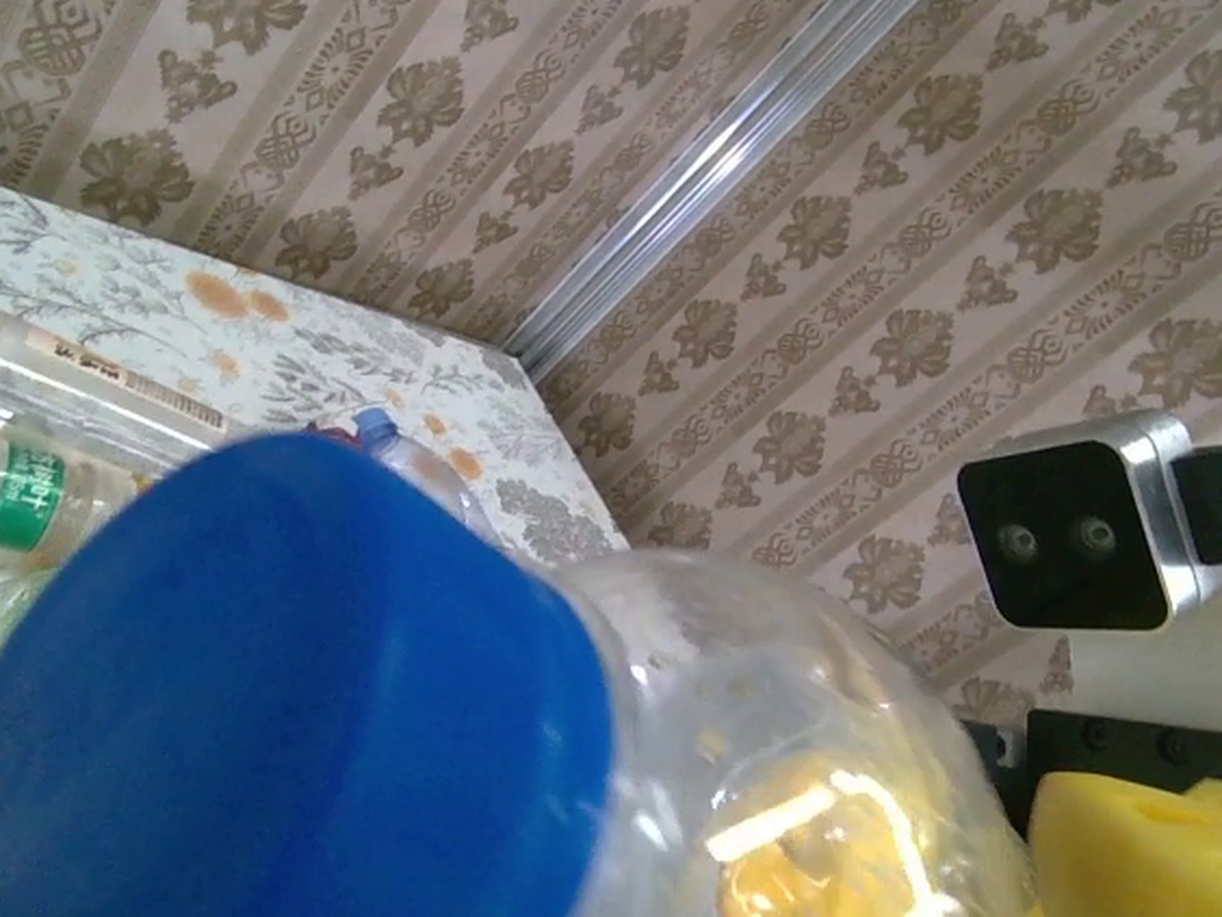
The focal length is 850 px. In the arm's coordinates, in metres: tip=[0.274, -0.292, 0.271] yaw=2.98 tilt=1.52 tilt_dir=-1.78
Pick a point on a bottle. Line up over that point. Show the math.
Bottle: at (5, 491)
Where the gripper would land: below the picture
Error right in the picture: about -0.118 m
Error up in the picture: about 0.201 m
Picture right, in the arm's axes = (cos(yaw), sin(yaw)) = (cos(2.98), sin(2.98)) = (-0.987, 0.161)
Picture up, in the arm's axes = (-sin(yaw), cos(yaw)) = (-0.161, -0.987)
Move = error right * picture right + error up * picture up = -0.118 * (-0.987, 0.161) + 0.201 * (-0.161, -0.987) = (0.084, -0.217) m
Goal = tip + move = (0.274, -0.292) + (0.084, -0.217) = (0.358, -0.509) m
Length of the move = sqrt(0.084^2 + (-0.217)^2) = 0.233 m
Lined up to begin with (within 0.02 m)? 0.233 >= 0.02, so no
